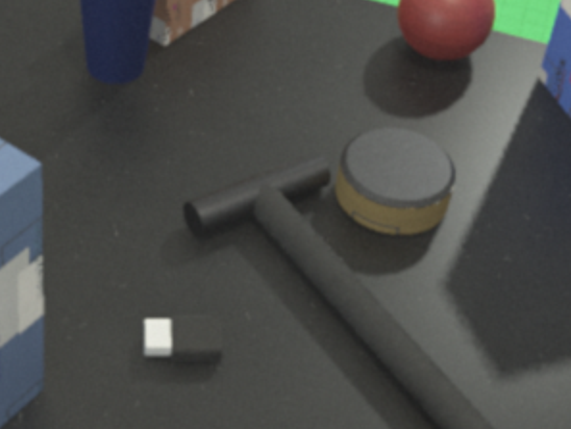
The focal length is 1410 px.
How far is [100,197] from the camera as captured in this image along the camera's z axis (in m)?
1.017

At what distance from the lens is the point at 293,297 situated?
96.9cm

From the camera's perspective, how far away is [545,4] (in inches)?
92.61

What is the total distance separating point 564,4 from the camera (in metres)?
1.113

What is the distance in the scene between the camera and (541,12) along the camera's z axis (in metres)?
2.335

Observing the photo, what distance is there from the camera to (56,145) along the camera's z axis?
1.051 meters

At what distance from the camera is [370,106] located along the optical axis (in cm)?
112.2

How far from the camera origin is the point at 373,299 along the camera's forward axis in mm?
943

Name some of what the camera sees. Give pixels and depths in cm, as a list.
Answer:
- hammer (362, 312): 93.4 cm
